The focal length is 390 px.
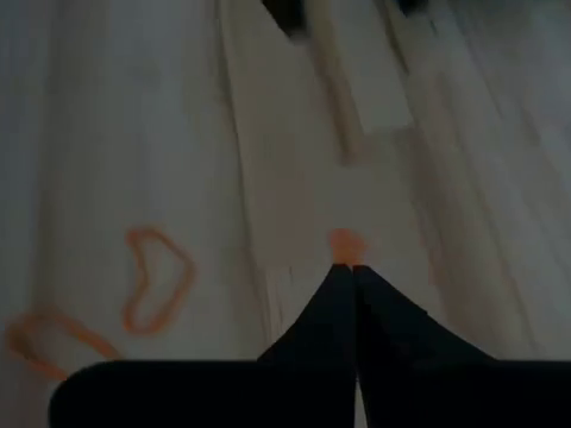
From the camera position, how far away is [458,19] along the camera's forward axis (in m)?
0.334

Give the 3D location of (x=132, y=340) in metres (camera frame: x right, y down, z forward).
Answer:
(-0.089, 0.074, 0.233)

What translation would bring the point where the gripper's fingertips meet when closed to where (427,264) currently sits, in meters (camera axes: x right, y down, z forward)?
(0.074, 0.014, 0.140)

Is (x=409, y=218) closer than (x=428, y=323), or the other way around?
(x=428, y=323)

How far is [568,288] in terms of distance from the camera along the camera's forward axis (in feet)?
0.783

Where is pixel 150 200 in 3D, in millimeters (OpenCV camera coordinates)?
(-90, -9, 269)

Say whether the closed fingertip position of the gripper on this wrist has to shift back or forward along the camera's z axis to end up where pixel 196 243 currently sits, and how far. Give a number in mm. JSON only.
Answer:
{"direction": "forward", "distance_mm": 148}

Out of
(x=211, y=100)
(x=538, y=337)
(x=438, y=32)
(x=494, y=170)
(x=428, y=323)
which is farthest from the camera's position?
(x=438, y=32)

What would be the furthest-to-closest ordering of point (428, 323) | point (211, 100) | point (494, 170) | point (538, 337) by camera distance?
point (211, 100) → point (494, 170) → point (538, 337) → point (428, 323)

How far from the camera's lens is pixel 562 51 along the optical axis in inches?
12.54

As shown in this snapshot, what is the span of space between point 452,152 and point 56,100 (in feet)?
0.980

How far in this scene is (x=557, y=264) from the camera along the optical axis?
24.5cm

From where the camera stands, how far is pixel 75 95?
0.999ft

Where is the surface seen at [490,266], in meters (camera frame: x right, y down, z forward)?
(0.136, 0.035, 0.246)

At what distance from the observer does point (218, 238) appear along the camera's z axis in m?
0.257

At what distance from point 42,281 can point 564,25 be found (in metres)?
0.462

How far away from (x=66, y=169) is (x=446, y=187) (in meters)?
0.267

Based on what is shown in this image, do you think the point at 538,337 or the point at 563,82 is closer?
the point at 538,337

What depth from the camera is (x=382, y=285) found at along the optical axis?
0.089m

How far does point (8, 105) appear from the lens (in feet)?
0.990

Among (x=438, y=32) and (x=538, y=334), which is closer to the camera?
(x=538, y=334)

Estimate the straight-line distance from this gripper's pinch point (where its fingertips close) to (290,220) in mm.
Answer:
155

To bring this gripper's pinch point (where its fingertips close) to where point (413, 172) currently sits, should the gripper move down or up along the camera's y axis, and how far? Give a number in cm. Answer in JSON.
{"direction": "up", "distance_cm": 4.9}

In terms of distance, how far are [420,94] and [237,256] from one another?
191 mm

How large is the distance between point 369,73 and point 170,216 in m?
0.191

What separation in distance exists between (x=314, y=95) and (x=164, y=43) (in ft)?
0.433

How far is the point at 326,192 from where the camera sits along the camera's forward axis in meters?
0.269
